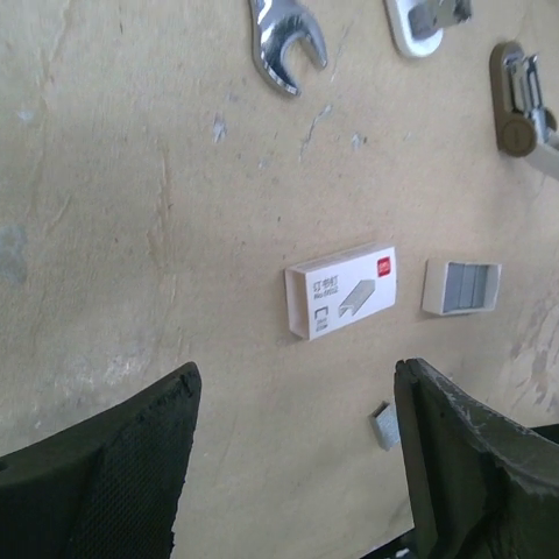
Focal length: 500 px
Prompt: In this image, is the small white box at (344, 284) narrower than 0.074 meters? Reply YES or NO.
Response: YES.

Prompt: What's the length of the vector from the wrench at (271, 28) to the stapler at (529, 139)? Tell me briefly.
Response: It comes to 0.173 meters.

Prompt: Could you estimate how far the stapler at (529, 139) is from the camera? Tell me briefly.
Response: Estimated at 0.294 meters.

